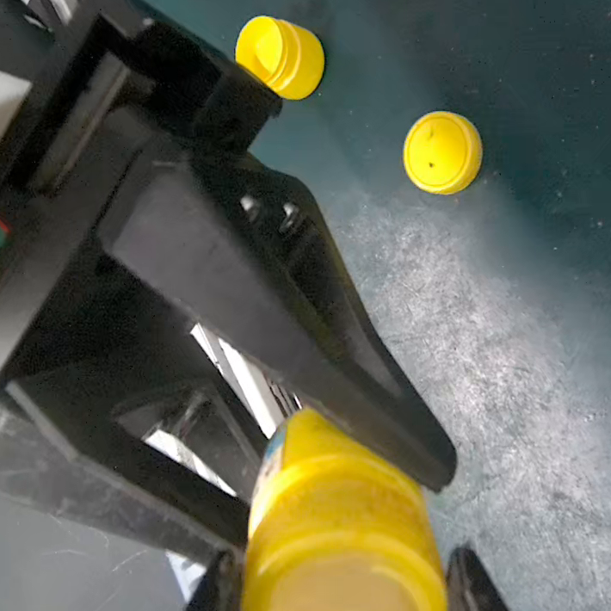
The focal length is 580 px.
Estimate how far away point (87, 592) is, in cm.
42.6
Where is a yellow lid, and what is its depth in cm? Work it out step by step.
Location: (445, 143)
Opposite edges: (404, 152), (481, 152)
Size in the image = 481 − 404 = 77 px
Real size ≈ 3.3 cm
Distance from the camera = focal length × real size ÷ size in the image = 580 × 3.3 ÷ 77 = 24.9 cm
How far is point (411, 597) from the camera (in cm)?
7.8
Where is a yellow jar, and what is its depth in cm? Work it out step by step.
Location: (342, 591)
Opposite edges: (247, 555), (441, 573)
Size in the image = √((441 − 247)² + (573 − 555)²) = 195 px
Real size ≈ 2.7 cm
Distance from the camera = focal length × real size ÷ size in the image = 580 × 2.7 ÷ 195 = 8.0 cm
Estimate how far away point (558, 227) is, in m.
0.236
